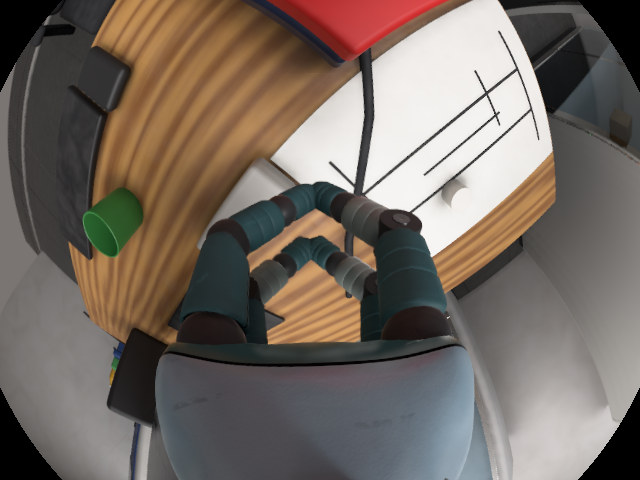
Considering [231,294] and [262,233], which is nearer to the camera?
[231,294]

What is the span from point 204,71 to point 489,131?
417 mm

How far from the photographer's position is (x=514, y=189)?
0.947 ft

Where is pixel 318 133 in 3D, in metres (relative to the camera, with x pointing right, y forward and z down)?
(-0.002, 0.241, -0.132)

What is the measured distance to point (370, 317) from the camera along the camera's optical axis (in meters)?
0.087

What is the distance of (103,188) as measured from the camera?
252mm

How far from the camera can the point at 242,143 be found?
0.249m

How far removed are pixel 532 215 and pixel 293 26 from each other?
613 millimetres

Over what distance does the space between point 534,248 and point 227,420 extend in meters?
2.219

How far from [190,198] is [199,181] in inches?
1.46

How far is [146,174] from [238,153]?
175mm

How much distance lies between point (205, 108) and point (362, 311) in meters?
0.291

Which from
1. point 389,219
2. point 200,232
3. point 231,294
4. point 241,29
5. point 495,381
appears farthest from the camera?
point 495,381

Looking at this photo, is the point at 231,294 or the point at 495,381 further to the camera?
the point at 495,381

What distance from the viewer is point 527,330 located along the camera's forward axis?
46.00 inches

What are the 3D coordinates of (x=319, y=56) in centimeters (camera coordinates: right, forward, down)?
(-0.1, 18.5, -21.7)

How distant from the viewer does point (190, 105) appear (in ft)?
0.674

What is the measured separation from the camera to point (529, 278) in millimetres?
1386

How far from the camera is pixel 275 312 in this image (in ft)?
1.603

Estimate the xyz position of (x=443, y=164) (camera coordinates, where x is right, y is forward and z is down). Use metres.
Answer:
(0.185, 0.267, -0.113)

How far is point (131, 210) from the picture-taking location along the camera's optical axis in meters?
0.259

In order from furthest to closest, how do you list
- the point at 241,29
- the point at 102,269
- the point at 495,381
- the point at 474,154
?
the point at 495,381 → the point at 102,269 → the point at 474,154 → the point at 241,29
